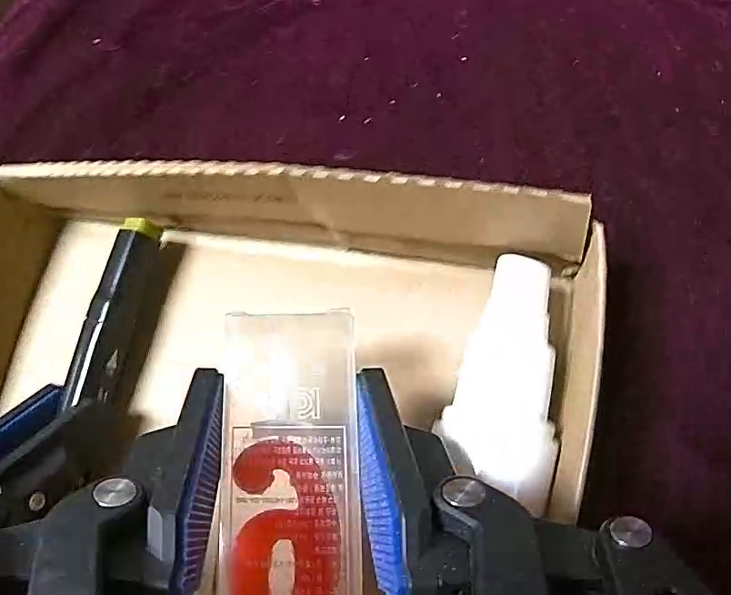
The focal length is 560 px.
The real-world distance between the surface at (126,522) and the surface at (539,485) is approximately 79 millimeters.
The surface at (539,485) appears at a camera distance of 107 millimeters.
Between the surface at (305,348) and the surface at (6,248), the greater distance from the camera belongs to the surface at (6,248).
The image puts the surface at (311,368) at a depth of 114 millimeters.
